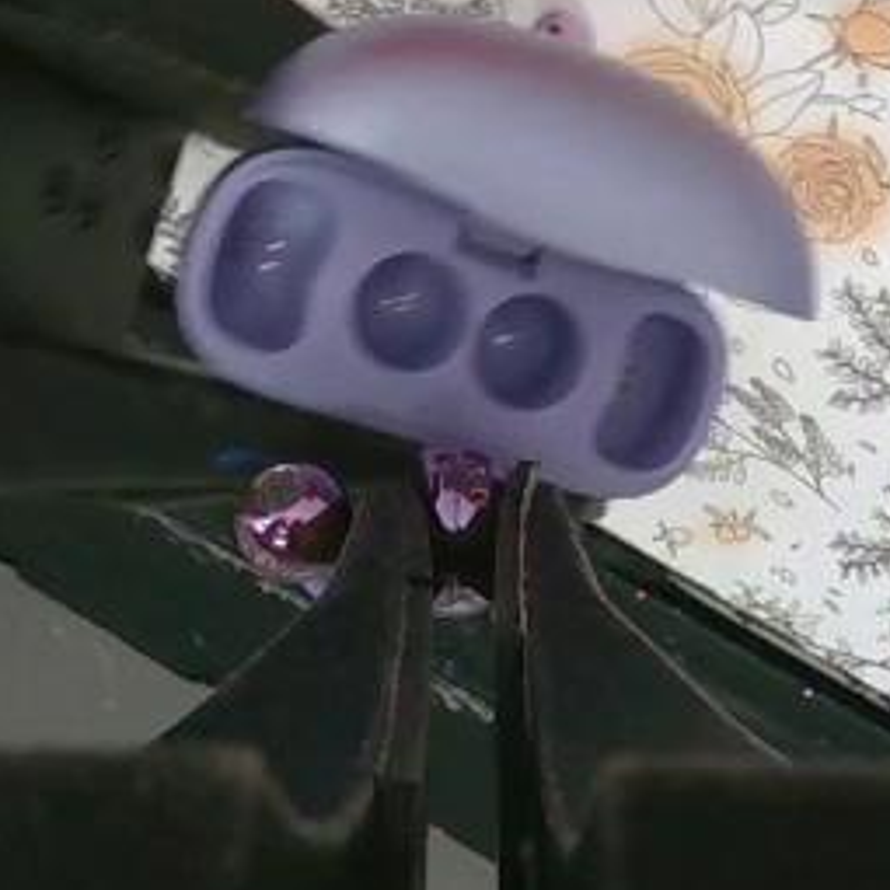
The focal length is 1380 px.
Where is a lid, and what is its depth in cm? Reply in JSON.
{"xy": [542, 137], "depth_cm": 12.8}
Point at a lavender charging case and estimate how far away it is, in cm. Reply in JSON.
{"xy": [458, 270], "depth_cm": 15.0}
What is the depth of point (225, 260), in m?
0.15
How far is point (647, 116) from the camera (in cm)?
13.3
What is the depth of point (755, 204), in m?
0.14
